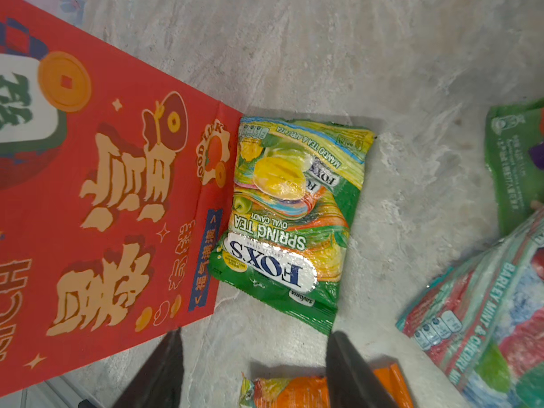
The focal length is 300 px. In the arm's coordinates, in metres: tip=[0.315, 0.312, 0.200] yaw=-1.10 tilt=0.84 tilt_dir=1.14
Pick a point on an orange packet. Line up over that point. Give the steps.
Orange packet: at (284, 407)
Going straight down, the gripper lands at: (379, 273)
Offset right in the picture ≈ -0.077 m
Offset up in the picture ≈ -0.103 m
Picture right, in the arm's axes = (cos(yaw), sin(yaw)) = (cos(-1.10), sin(-1.10)) = (0.454, -0.891)
Picture up, in the arm's axes = (-sin(yaw), cos(yaw)) = (0.891, 0.454)
Move = offset right × picture right + offset up × picture up = -0.077 × (0.454, -0.891) + (-0.103) × (0.891, 0.454) = (-0.127, 0.022) m
Goal = tip + move = (0.315, 0.312) + (-0.127, 0.022) = (0.188, 0.334) m
Length of the move = √((-0.127)² + 0.022²) = 0.129 m
Lined up before moving (within 0.02 m)? 0.129 ≥ 0.02, so no
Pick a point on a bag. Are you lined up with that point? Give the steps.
Bag: at (279, 256)
Going straight down, the gripper lands at: (379, 273)
Offset right in the picture ≈ -0.078 m
Offset up in the picture ≈ 0.013 m
Picture right, in the arm's axes = (cos(yaw), sin(yaw)) = (cos(-1.10), sin(-1.10)) = (0.454, -0.891)
Picture up, in the arm's axes = (-sin(yaw), cos(yaw)) = (0.891, 0.454)
Move = offset right × picture right + offset up × picture up = -0.078 × (0.454, -0.891) + 0.013 × (0.891, 0.454) = (-0.024, 0.075) m
Goal = tip + move = (0.315, 0.312) + (-0.024, 0.075) = (0.291, 0.387) m
Length of the move = √((-0.024)² + 0.075²) = 0.079 m
Lined up (within 0.02 m)? 0.079 ≥ 0.02, so no
